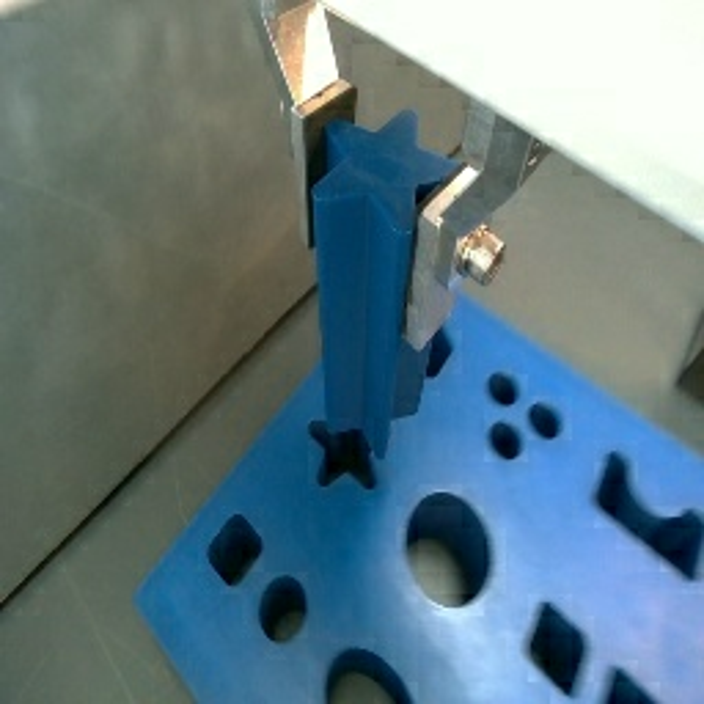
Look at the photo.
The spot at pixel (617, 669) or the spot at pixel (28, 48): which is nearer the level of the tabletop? the spot at pixel (617, 669)
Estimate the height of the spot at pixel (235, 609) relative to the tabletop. 5.0 centimeters
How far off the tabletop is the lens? 26.2 centimeters
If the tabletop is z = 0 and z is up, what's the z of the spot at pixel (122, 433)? 2.1 centimeters
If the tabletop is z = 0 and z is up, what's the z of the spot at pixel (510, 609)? 4.9 centimeters
